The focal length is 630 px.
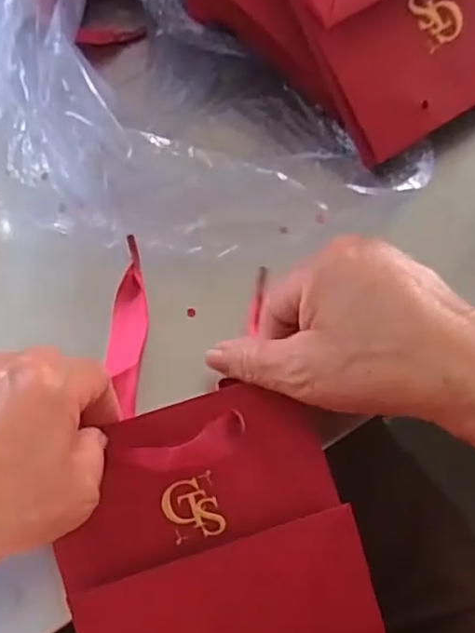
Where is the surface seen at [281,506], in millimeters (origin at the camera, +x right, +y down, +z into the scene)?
(21, 94, 297)

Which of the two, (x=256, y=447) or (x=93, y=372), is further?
(x=256, y=447)

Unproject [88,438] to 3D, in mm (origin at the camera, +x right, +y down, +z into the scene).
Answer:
(-67, 55, 270)

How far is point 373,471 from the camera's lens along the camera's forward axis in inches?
17.54

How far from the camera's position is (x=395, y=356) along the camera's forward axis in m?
0.26

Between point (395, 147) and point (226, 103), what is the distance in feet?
0.33

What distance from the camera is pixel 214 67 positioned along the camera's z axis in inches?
16.49

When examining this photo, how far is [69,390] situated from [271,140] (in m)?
0.22

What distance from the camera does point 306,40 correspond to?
0.38 metres

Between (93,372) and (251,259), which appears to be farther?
(251,259)

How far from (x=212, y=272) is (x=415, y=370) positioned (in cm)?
13.9

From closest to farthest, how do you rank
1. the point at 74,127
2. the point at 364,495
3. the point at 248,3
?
the point at 74,127
the point at 248,3
the point at 364,495

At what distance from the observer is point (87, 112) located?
349 millimetres

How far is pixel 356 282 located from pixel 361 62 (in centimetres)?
16.7

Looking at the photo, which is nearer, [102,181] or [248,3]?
[102,181]

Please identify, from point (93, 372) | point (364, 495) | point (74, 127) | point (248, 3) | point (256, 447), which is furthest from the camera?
point (364, 495)

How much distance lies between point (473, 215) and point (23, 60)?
0.27 meters

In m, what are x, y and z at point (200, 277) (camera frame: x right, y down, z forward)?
(-0.022, -0.018, 0.355)

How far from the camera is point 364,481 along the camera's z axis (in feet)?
1.44

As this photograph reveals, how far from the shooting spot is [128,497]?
0.949ft

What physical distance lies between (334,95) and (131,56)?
13.2 cm

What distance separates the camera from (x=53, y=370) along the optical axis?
0.767ft

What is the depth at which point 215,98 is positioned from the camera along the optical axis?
40.5 centimetres
